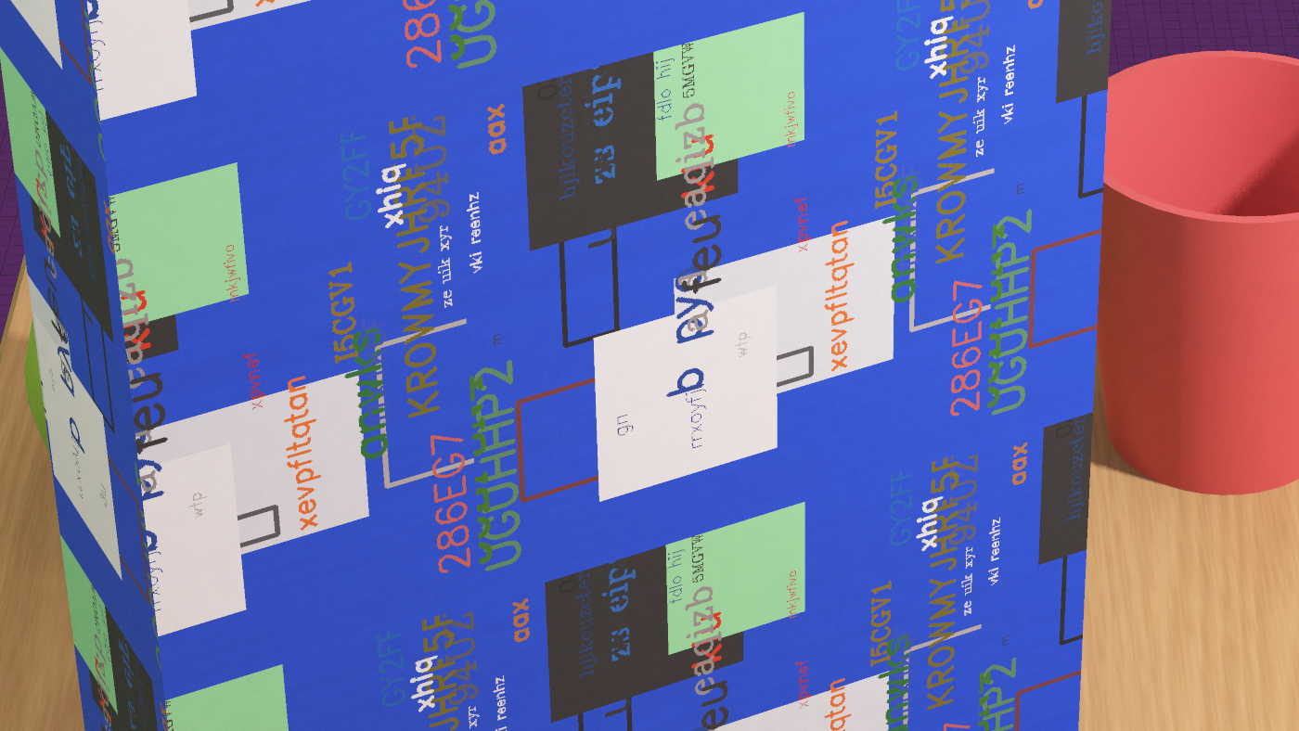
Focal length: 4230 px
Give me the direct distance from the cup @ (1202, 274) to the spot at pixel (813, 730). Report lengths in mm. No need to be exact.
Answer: 238 mm.
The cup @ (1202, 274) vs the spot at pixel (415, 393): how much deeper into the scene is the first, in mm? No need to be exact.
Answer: 282 mm.
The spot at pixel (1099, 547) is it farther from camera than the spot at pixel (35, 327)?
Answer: Yep.
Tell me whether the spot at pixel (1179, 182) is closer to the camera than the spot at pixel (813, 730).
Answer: Nope.
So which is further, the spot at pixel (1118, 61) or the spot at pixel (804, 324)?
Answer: The spot at pixel (1118, 61).
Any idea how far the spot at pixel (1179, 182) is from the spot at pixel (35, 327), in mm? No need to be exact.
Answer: 408 mm.
